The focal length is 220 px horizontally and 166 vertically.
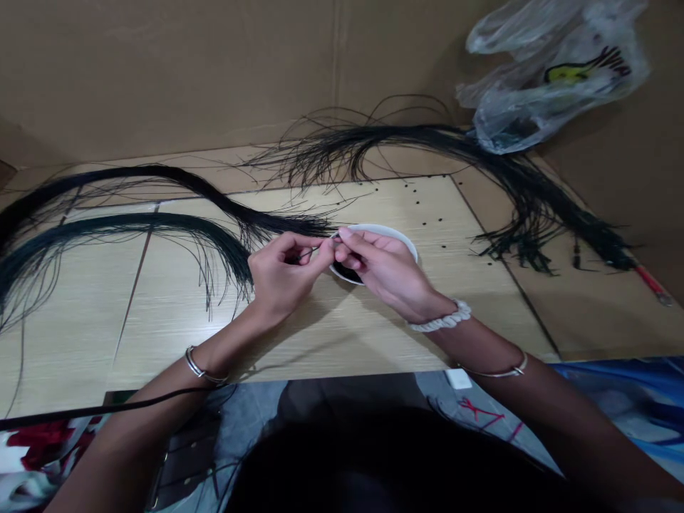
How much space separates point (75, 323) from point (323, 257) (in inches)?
15.13

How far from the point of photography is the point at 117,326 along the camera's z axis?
0.263 metres

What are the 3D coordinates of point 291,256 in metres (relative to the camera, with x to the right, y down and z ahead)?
(-0.055, 0.000, 0.235)

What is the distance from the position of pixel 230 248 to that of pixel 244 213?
93mm

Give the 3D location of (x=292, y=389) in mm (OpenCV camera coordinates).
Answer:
(-95, 331, 406)

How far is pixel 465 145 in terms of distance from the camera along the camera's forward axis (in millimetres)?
482

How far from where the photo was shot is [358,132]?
1.565 ft

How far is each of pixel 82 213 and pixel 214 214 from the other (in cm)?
26.1

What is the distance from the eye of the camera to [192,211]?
14.21 inches

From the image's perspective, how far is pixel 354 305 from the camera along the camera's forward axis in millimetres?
311

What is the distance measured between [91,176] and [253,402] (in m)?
1.101

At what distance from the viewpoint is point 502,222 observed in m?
0.393

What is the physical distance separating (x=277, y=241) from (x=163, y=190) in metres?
0.362

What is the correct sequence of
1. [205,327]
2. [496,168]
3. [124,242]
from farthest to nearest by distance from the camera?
1. [496,168]
2. [124,242]
3. [205,327]

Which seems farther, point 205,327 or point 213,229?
point 213,229

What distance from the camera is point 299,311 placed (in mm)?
299

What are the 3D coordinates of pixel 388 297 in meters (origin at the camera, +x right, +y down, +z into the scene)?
(0.044, 0.055, 0.233)

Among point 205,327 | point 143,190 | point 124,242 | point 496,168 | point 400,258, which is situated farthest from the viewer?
point 496,168

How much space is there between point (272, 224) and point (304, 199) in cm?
8.8

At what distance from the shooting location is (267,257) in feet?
0.634

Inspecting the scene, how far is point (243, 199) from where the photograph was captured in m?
0.377

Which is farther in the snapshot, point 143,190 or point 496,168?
point 496,168
